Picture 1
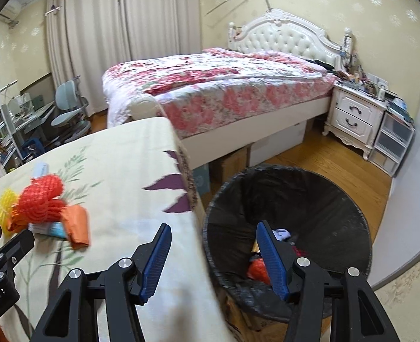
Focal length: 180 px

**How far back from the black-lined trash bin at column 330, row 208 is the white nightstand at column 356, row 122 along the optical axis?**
Estimated 89 cm.

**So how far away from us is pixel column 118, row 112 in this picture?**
Its depth is about 57 cm.

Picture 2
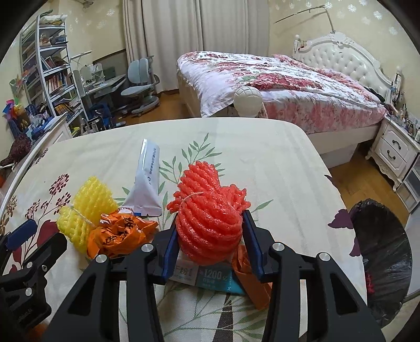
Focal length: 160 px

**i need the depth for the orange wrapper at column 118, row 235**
About 10 cm from the camera.

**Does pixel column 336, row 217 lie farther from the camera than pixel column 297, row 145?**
Nope.

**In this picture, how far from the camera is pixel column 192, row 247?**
8 cm, roughly.

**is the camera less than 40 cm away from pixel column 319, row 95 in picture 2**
Nope.

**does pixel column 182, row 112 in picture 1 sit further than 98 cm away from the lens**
Nope.

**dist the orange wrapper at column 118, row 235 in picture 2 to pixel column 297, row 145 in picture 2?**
approx 26 cm

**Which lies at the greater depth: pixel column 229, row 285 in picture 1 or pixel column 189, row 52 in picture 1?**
I think pixel column 189, row 52 in picture 1.

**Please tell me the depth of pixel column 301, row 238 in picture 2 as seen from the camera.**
Pixel column 301, row 238 in picture 2 sits about 13 cm away.

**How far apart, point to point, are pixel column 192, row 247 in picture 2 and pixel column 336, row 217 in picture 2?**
16 cm or so.

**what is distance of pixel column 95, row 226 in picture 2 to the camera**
Around 12 cm.

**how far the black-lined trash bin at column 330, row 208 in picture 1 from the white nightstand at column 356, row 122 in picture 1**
My estimate is 148 cm.

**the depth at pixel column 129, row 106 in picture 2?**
Depth: 206 cm.

